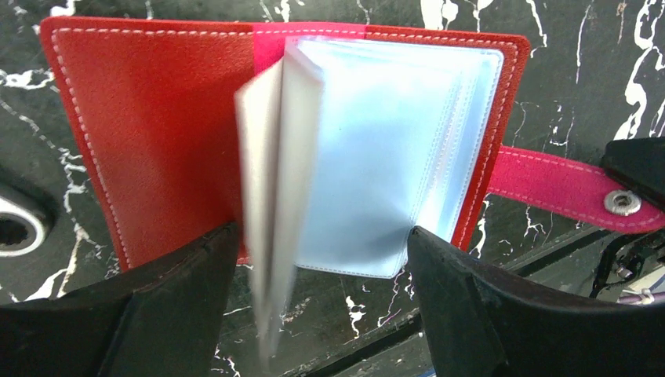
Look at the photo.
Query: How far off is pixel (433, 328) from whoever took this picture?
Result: 11.6 centimeters.
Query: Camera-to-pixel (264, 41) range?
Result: 10.9 centimeters.
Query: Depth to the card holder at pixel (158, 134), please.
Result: 11.3 centimeters.
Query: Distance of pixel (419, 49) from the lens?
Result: 11.4 centimeters.
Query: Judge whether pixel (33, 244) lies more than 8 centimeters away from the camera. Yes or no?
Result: Yes.
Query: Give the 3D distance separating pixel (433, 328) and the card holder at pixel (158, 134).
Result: 11.5 centimeters.
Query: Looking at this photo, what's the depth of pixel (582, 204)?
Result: 12.1 centimeters.
